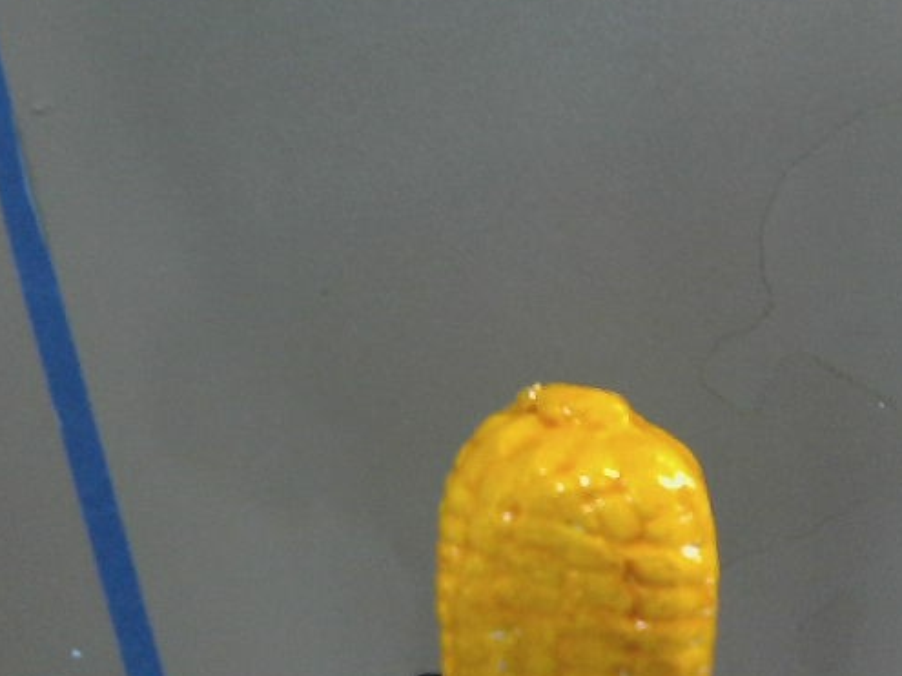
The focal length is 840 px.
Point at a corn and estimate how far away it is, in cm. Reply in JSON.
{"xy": [580, 574], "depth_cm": 13.0}
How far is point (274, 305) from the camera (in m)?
0.210
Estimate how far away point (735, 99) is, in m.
0.198
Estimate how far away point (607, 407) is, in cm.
14.6
